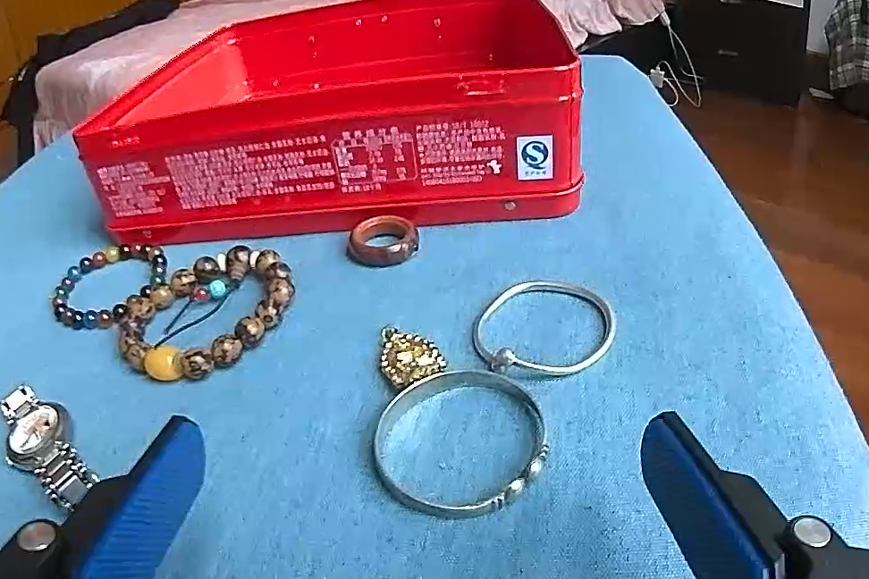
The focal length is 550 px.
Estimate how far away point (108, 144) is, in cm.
22.5
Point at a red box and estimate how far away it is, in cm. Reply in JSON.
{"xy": [425, 106], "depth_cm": 20.9}
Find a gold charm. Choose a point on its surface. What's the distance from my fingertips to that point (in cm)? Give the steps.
Where the fingertips would meet: pixel (427, 414), depth ≈ 12.9 cm
Gold charm: pixel (410, 356), depth ≈ 17.3 cm
Forward = object depth − fingertip depth = 17.3 − 12.9 = 4.4 cm
Right of the fingertips ≈ -0.5 cm
Down from the fingertips ≈ -0.7 cm
Straight-line distance = √(forward² + right² + down²) = √(4.4² + (-0.5)² + (-0.7)²) = 4.5 cm
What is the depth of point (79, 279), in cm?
24.2
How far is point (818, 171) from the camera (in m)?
1.230
